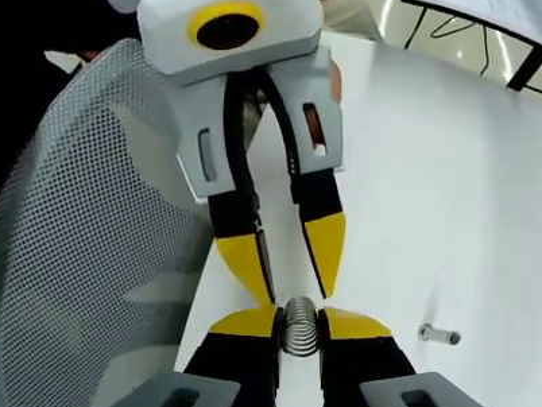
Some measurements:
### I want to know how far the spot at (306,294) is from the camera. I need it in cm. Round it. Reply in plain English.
Seen from the camera, the spot at (306,294) lies at a depth of 25 centimeters.

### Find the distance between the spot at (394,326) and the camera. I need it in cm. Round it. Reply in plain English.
The spot at (394,326) has a depth from the camera of 23 centimeters.

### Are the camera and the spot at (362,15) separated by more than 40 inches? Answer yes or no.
No

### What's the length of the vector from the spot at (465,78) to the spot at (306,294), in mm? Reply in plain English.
The spot at (465,78) and the spot at (306,294) are 368 millimeters apart.

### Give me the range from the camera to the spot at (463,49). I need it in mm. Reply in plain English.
Relative to the camera, the spot at (463,49) sits at a depth of 1220 millimeters.

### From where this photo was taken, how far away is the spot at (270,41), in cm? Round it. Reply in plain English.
Measured from the camera, the spot at (270,41) is 10 centimeters away.

